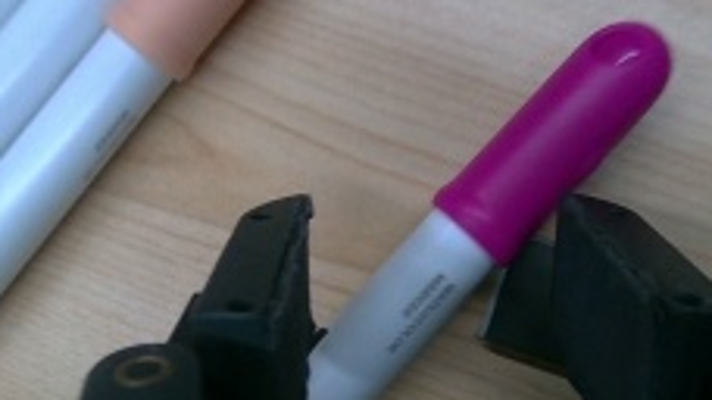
the magenta cap at (544, 151) real-world length (mm): 46
width across the magenta cap at (544, 151) (mm): 16
the peach-capped marker at (173, 10) to the magenta cap at (544, 151) straight line (mm): 70
